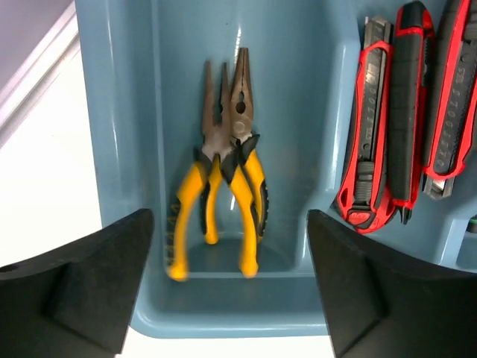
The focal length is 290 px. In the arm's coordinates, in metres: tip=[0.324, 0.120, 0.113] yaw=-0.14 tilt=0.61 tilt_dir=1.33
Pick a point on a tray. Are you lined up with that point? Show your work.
Tray: pixel (291, 89)
Spot straight below the gripper: (226, 177)
Offset right in the picture ~ 0.052 m
Offset up in the picture ~ 0.064 m
Picture right, in the arm's axes = (cos(yaw), sin(yaw)) = (cos(-0.14), sin(-0.14)) = (0.990, -0.140)
Picture up, in the arm's axes = (-sin(yaw), cos(yaw)) = (0.140, 0.990)
Move = offset right * picture right + offset up * picture up = 0.052 * (0.990, -0.140) + 0.064 * (0.140, 0.990) = (0.060, 0.056) m
Target = tip + move = (0.324, 0.120) + (0.060, 0.056) = (0.384, 0.176) m
Length of the move = sqrt(0.060**2 + 0.056**2) = 0.082 m
Lined up (within 0.02 m)? 0.082 >= 0.02, so no
